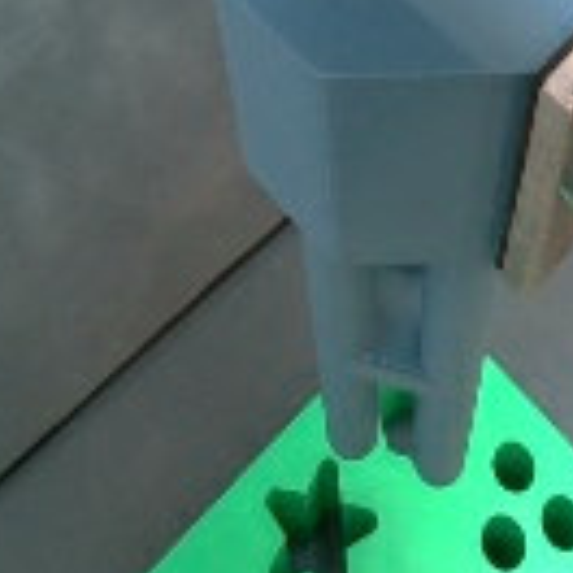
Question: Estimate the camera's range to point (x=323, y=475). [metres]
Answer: It's roughly 0.360 metres from the lens.

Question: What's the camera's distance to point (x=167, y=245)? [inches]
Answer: About 17.8 inches.

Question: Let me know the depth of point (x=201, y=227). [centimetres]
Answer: It's about 46.2 centimetres away.

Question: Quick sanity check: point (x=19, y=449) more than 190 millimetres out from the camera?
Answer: Yes

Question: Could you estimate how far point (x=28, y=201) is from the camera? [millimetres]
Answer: The camera is 414 millimetres from point (x=28, y=201).

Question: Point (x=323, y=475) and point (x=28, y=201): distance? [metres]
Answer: About 0.209 metres.

